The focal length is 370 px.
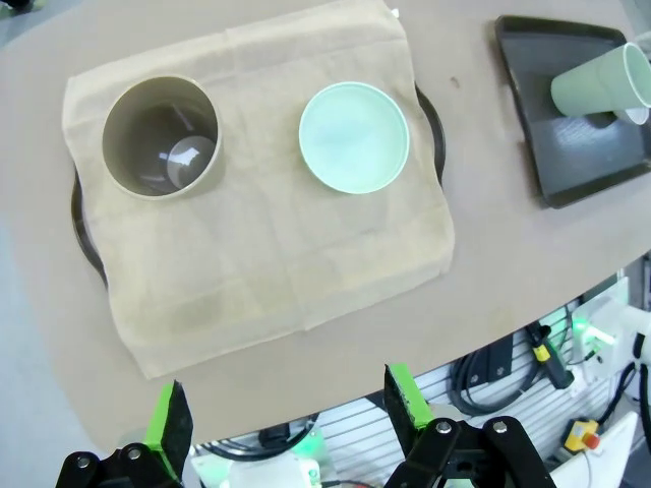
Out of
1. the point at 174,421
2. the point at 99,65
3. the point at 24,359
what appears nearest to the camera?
the point at 174,421

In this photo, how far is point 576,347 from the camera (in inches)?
26.77

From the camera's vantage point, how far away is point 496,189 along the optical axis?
0.45 m

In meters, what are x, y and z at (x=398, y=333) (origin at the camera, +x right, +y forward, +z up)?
(0.101, 0.447, -0.102)

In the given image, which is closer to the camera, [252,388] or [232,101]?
[232,101]

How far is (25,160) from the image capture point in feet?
1.12

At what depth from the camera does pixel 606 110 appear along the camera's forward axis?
37.0 cm

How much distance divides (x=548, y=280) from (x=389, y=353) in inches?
10.84

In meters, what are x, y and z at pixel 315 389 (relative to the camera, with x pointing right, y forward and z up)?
(-0.002, 0.437, -0.171)

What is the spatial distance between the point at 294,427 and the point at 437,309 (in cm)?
31.7

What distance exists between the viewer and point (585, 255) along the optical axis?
493 millimetres

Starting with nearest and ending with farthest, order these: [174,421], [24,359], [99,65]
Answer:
[174,421], [99,65], [24,359]

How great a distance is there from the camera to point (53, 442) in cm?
45.9

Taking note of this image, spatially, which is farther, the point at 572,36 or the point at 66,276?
the point at 572,36

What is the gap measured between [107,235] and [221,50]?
0.797 feet

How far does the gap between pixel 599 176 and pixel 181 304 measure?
2.152ft

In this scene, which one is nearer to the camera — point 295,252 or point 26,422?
point 295,252

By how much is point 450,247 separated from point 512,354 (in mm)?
396

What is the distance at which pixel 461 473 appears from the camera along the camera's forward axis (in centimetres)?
9.5

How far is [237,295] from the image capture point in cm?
39.4

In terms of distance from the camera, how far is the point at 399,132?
363 millimetres

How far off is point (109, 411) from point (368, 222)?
40.8cm

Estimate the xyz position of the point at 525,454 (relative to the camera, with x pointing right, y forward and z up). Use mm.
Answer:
(58, 81, -57)
